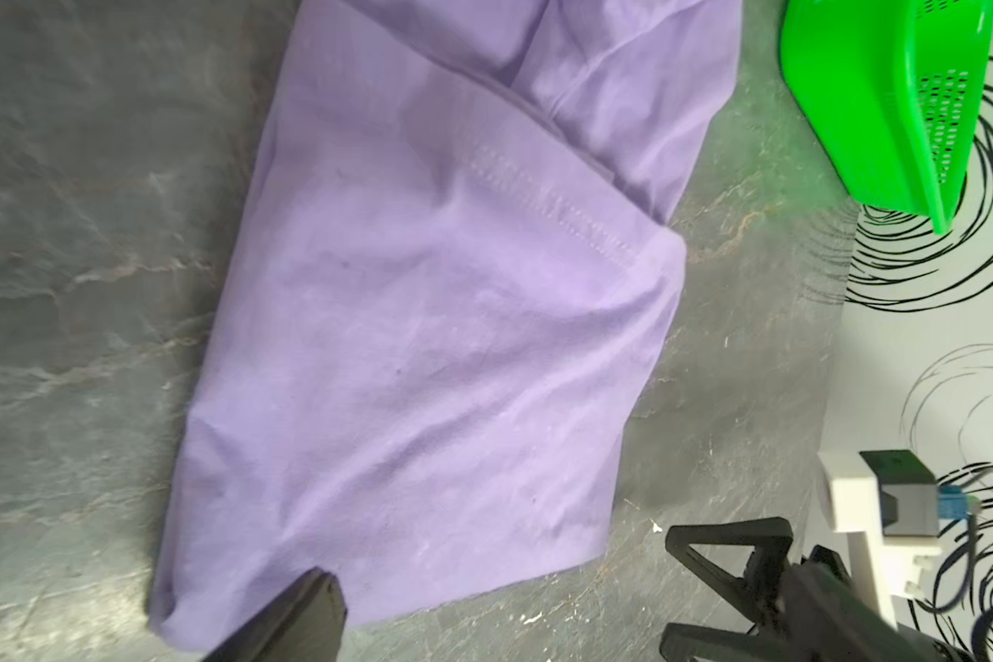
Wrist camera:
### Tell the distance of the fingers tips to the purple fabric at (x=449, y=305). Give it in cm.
9.4

